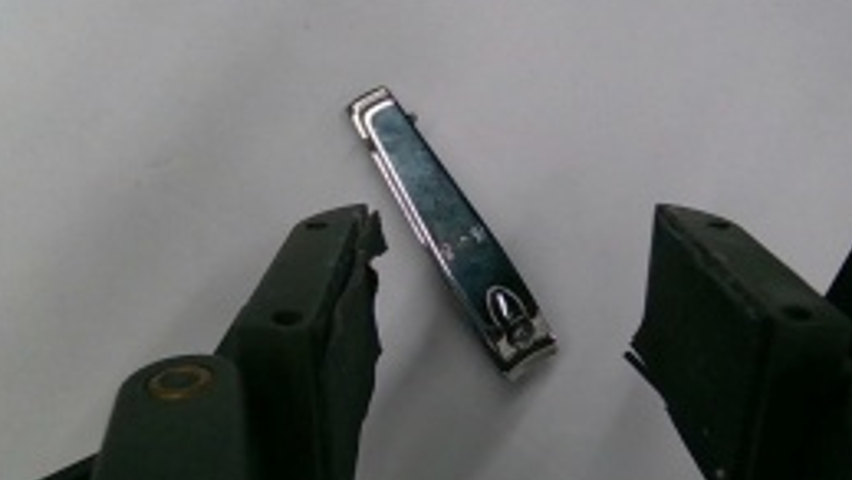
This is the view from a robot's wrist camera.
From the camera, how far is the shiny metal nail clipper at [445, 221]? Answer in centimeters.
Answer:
13
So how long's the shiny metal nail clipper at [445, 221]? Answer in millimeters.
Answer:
58
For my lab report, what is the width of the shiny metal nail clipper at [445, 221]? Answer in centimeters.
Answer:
1
